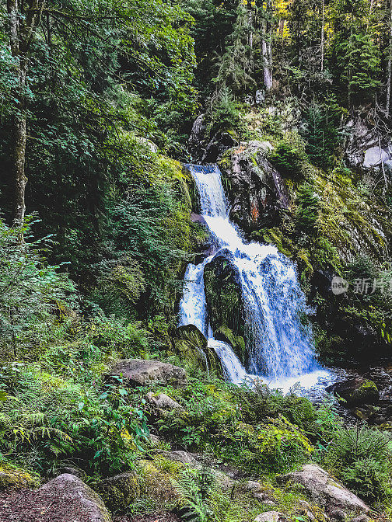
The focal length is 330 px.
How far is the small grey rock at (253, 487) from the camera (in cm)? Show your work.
Edges: (243, 487), (261, 487)
Actual span ≈ 21.1 cm
Span in pixels = 261 - 243 = 18 px
Distance = focal length * actual span / span in pixels = 330 * 21.1 / 18 = 386.8 cm
